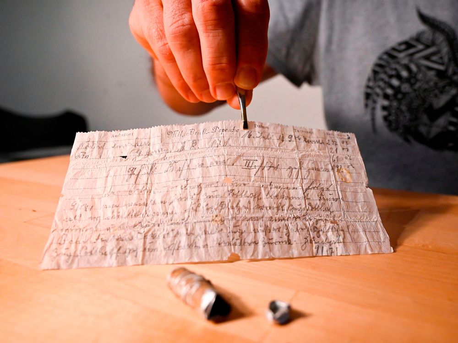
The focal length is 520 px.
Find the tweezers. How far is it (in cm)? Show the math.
Location: (242, 107)
Edges: (240, 88), (246, 129)
Apparent size = sqrt((246 - 240)**2 + (129 - 88)**2) = 41 px
Real size ~ 2.4 cm
Distance = focal length * real size / apparent size = 520 * 2.4 / 41 = 30.4 cm
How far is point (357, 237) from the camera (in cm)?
26.9
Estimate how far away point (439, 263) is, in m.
0.256
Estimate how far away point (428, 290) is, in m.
0.234
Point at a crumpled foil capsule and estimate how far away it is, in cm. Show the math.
Location: (198, 293)
Edges: (170, 272), (226, 315)
Apparent size = sqrt((226 - 170)**2 + (315 - 272)**2) = 71 px
Real size ~ 3.0 cm
Distance = focal length * real size / apparent size = 520 * 3.0 / 71 = 22.0 cm
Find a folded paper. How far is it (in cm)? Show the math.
Location: (211, 195)
Edges: (57, 206), (371, 192)
Apparent size = sqrt((371 - 57)**2 + (206 - 192)**2) = 314 px
Real size ~ 16.6 cm
Distance = focal length * real size / apparent size = 520 * 16.6 / 314 = 27.5 cm
